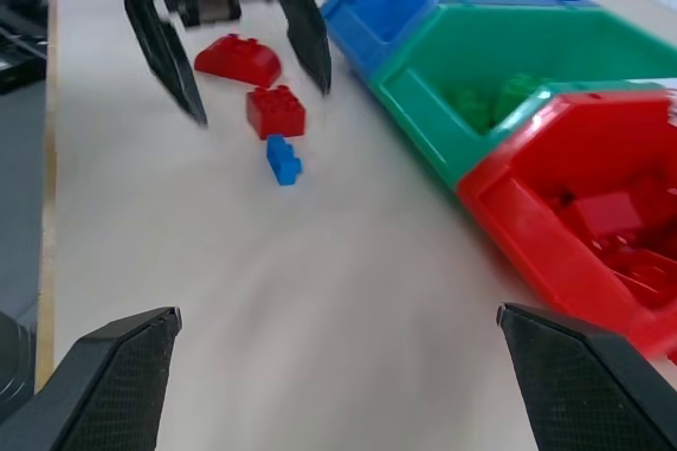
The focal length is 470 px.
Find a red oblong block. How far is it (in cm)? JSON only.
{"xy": [238, 56], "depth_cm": 34.5}
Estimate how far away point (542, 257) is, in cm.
21.6
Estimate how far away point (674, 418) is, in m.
0.06
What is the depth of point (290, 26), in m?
0.28
